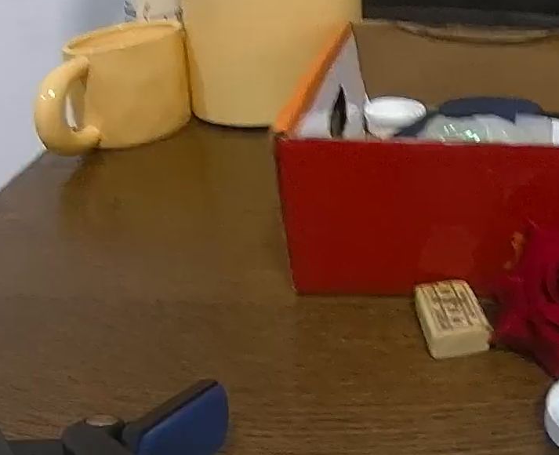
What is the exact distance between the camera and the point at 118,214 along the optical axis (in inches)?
13.15

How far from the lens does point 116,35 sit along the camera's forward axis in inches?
18.06

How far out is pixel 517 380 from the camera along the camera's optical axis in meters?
0.19

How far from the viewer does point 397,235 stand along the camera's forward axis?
219 mm

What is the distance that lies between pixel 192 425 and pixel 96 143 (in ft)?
1.11

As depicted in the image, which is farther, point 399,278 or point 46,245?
point 46,245

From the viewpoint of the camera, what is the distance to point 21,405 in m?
0.21

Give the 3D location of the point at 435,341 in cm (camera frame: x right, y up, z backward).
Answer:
(5.4, -4.0, -19.8)

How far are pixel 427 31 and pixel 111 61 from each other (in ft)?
0.74

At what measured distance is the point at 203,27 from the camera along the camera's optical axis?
408 mm

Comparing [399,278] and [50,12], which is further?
[50,12]

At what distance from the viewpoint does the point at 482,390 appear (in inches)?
7.33

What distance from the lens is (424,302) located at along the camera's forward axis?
0.21 metres

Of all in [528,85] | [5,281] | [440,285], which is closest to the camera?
[440,285]

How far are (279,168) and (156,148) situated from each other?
226mm

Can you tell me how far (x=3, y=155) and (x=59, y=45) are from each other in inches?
8.01

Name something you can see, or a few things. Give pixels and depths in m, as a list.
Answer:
- small white cap (392, 111): 0.384 m
- red cardboard box (459, 227): 0.211 m
- brown wooden table (121, 266): 0.286 m
- small tan eraser-like block (452, 321): 0.202 m
- yellow mug (125, 85): 0.405 m

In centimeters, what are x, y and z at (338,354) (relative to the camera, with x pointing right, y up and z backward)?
(2.1, -4.7, -21.3)
